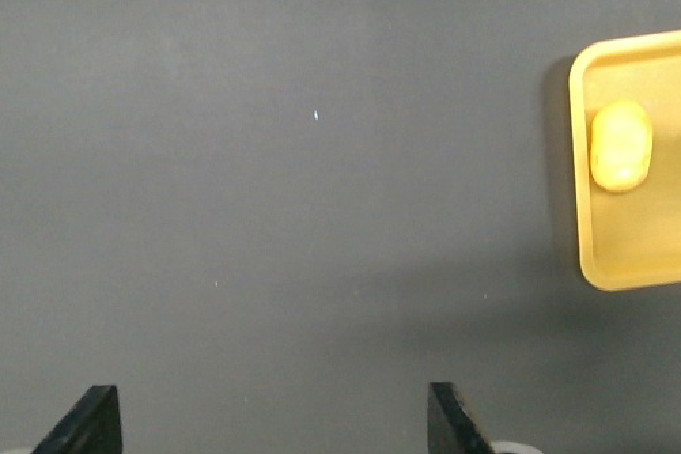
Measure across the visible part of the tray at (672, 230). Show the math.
Actual size ≈ 26.5 cm
Edge pixels: (652, 34), (667, 282)
Size in the image = sqrt((667 - 652)^2 + (282 - 34)^2) = 248 px
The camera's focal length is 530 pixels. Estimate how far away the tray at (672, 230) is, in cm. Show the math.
Distance = focal length * actual size / size in the image = 530 * 26.5 / 248 = 56.6 cm
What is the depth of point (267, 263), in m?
0.60
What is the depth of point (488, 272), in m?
0.60
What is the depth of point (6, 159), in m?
0.58
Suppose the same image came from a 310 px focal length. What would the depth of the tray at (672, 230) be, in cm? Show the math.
Distance = focal length * actual size / size in the image = 310 * 26.5 / 248 = 33.1 cm
